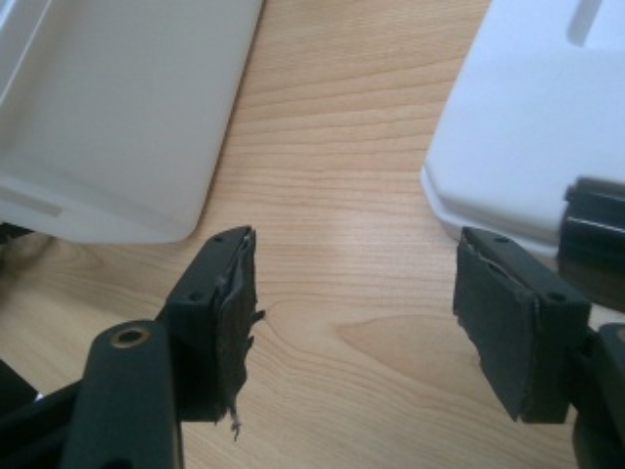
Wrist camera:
- how far away is the spot at pixel column 174, row 253 from the camera in this shot
Use inches. Format: JSON
- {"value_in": 10.6}
- how far away is the spot at pixel column 370, row 63 from the camera in this shot
Use inches. Format: JSON
- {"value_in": 8.9}
- how far away is the spot at pixel column 446, row 114 from the camera in this shot
Use inches. Format: JSON
- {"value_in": 6.1}
- how far away is the spot at pixel column 131, row 362 from the camera in this shot
Use inches. Format: JSON
- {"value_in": 2.5}
